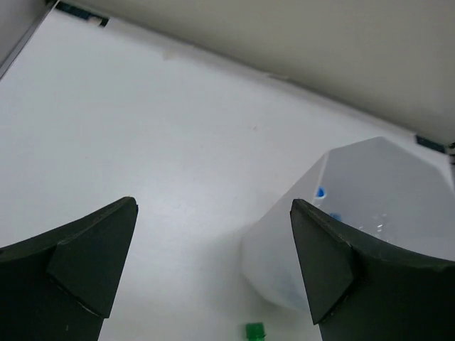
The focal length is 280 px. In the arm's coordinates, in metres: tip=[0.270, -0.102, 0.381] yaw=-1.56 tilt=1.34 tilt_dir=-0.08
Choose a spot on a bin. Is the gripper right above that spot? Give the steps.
Bin: at (370, 213)
Going straight down, the gripper lands at: (147, 271)
Offset right in the picture ≈ 0.290 m
Offset up in the picture ≈ 0.071 m
Picture right, in the arm's axes = (cos(yaw), sin(yaw)) = (cos(-1.56), sin(-1.56)) = (0.011, -1.000)
Picture up, in the arm's axes = (-sin(yaw), cos(yaw)) = (1.000, 0.011)
Move = offset right × picture right + offset up × picture up = 0.290 × (0.011, -1.000) + 0.071 × (1.000, 0.011) = (0.074, -0.289) m
New position = tip + move = (0.270, -0.102) + (0.074, -0.289) = (0.344, -0.391) m
Length of the move = √(0.074² + (-0.289)²) = 0.298 m
Lined up (within 0.02 m)? 0.298 ≥ 0.02, so no
